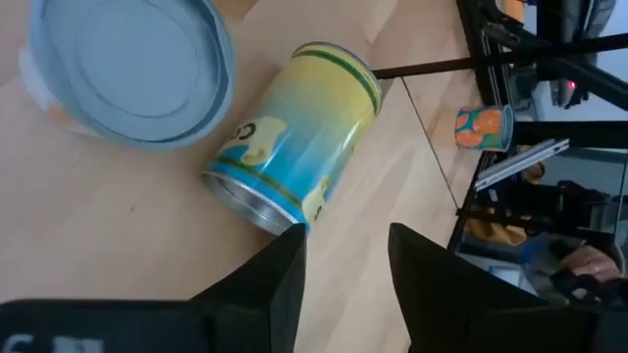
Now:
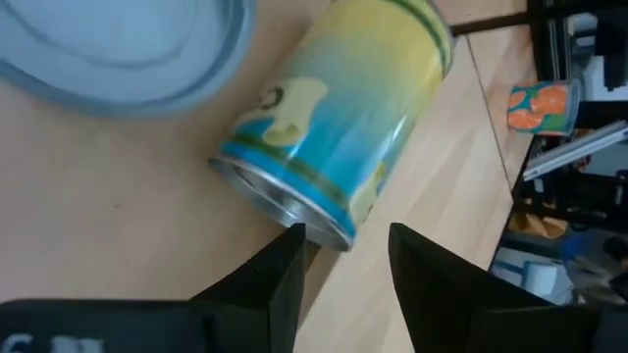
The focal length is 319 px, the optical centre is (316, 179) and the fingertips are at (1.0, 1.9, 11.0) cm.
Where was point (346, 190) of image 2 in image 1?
[301, 195]
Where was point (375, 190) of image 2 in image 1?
[322, 196]
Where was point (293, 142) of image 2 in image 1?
[262, 162]
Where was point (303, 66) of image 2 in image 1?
[269, 108]
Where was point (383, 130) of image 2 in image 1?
[326, 153]
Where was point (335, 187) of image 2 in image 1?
[293, 194]
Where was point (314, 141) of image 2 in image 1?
[278, 161]
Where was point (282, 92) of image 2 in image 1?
[254, 127]
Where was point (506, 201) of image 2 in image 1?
[450, 207]
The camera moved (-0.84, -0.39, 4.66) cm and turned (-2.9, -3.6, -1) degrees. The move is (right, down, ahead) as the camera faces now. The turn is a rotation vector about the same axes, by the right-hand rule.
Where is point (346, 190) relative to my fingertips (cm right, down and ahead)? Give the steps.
Match in image 1: (301, 195)
Lens distortion: small
With the camera's turn undone = (301, 195) rotated by (2.9, 3.6, 1) degrees = (321, 179)
Parallax in x = 321 - 346 = -25 px
Pixels from centre = 321 - 316 = 5 px
Depth = (focal length × move right - pixels from centre × move ahead) / parallax = (319 × (-0.84) - 5 × 4.66) / (-25) = (-267.96 - 23.3) / (-25) = -291.26 / (-25) = 11.7 cm
Right of the camera = (x - centre x) × depth / focal length = (346 - 316) × 11.7 / 319 = 1.1 cm
Down from the camera = (y - centre y) × depth / focal length = (190 - 179) × 11.7 / 319 = 0.4 cm
Offset = (right, down, depth) - fingertips = (1.1, 0.4, 11.7) - (1.0, 1.9, 11.0) = (0.1, -1.5, 0.7) cm
Would closing now pinch that exact spot? maybe
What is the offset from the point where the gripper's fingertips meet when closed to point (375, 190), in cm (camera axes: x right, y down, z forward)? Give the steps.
Match in image 1: (322, 196)
Lens distortion: small
With the camera's turn undone = (322, 196) rotated by (2.9, 3.6, 1) degrees = (342, 180)
Parallax in x = 342 - 375 = -33 px
Pixels from centre = 342 - 316 = 26 px
Depth = (focal length × move right - pixels from centre × move ahead) / parallax = (319 × (-0.84) - 26 × 4.66) / (-33) = (-267.96 - 121.16) / (-33) = -389.12 / (-33) = 11.8 cm
Right of the camera = (x - centre x) × depth / focal length = (375 - 316) × 11.8 / 319 = 2.2 cm
Down from the camera = (y - centre y) × depth / focal length = (190 - 179) × 11.8 / 319 = 0.4 cm
Offset = (right, down, depth) - fingertips = (2.2, 0.4, 11.8) - (1.0, 1.9, 11.0) = (1.2, -1.5, 0.8) cm
Would closing now pinch that exact spot? maybe
